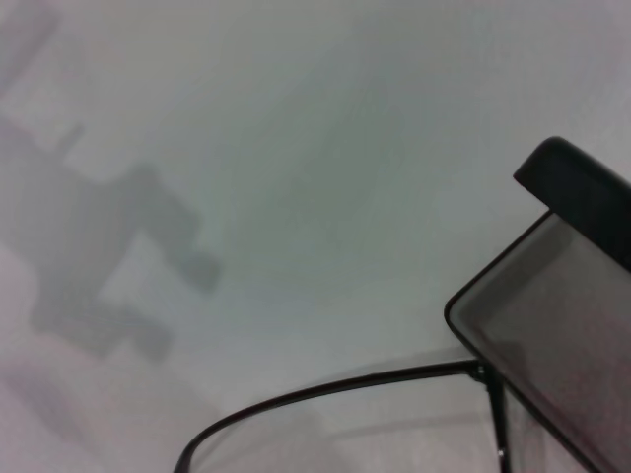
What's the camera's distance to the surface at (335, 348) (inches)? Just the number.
10.1
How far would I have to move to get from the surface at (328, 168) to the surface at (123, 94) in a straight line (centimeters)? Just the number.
13.5
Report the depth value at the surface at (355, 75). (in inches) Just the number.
11.8
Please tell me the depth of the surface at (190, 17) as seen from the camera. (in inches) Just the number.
13.3
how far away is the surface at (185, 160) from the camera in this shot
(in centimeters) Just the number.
31.6
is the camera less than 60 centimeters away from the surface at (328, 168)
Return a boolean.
true
